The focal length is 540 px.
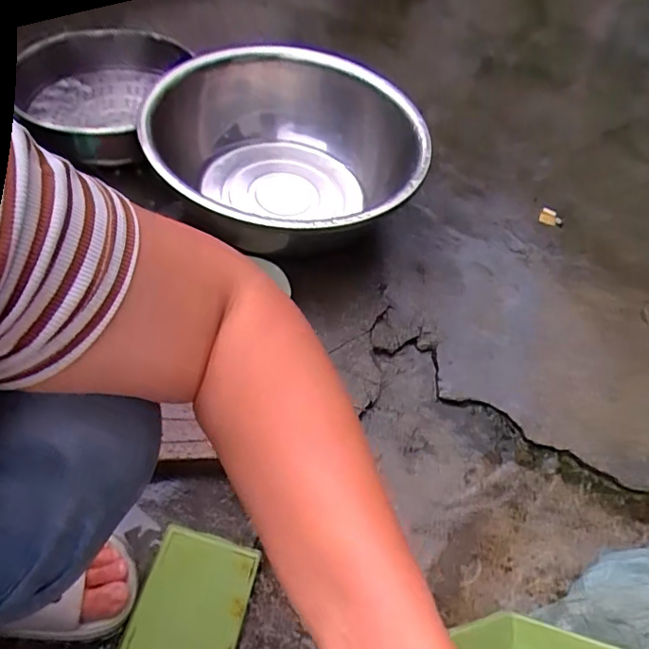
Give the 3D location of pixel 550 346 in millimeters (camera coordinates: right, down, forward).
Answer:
(378, 37, 897)

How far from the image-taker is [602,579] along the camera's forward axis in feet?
2.124

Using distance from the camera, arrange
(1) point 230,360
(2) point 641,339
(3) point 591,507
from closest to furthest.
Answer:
(1) point 230,360
(3) point 591,507
(2) point 641,339

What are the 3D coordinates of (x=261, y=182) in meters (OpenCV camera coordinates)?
(-0.126, -0.286, 1.077)

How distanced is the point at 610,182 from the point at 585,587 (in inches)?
30.24

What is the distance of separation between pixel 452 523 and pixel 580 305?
46.4 centimetres

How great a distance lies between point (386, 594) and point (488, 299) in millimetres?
763

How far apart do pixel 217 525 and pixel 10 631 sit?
0.784ft

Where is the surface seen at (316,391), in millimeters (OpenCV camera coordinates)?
(-5, 40, 319)

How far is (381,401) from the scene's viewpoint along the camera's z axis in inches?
31.65

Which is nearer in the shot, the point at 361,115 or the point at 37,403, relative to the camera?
the point at 37,403

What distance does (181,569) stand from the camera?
62.8 centimetres

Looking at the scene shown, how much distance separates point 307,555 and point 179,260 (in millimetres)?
174

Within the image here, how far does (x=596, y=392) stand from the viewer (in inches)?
32.56

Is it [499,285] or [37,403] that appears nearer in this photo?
[37,403]

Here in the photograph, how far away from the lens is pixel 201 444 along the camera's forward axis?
2.166ft

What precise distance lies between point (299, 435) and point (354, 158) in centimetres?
81.3

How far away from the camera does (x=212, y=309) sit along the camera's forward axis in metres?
0.317

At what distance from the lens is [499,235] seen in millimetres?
1052

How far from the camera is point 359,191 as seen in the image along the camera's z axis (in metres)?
1.046

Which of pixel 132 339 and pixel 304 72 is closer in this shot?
pixel 132 339

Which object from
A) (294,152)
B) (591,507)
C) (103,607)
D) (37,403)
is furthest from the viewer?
(294,152)

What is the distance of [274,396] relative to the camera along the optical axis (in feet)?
1.016
